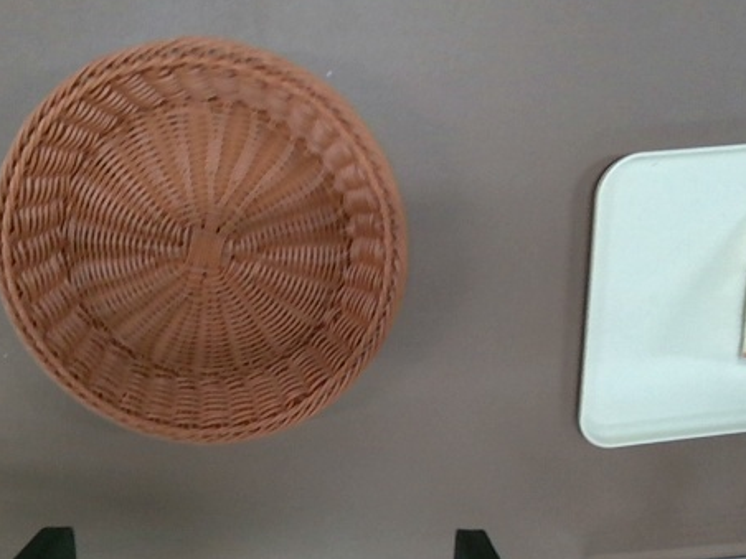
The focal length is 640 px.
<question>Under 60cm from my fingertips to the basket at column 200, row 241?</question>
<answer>Yes.</answer>
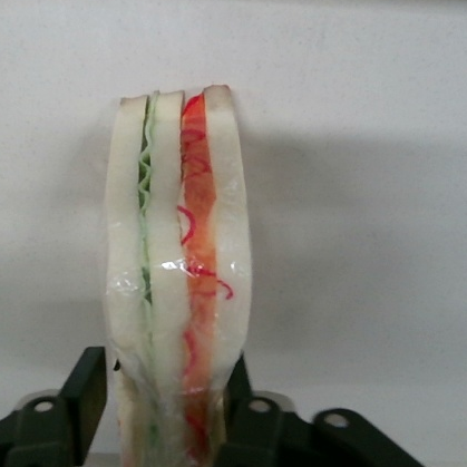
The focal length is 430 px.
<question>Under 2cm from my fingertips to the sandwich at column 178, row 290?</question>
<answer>No.</answer>
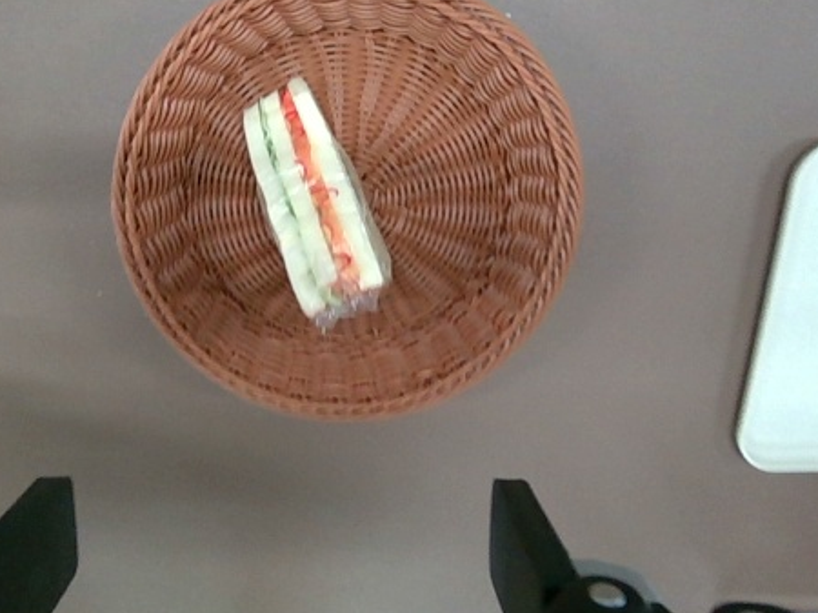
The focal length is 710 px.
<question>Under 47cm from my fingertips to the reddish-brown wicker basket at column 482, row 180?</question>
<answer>Yes.</answer>
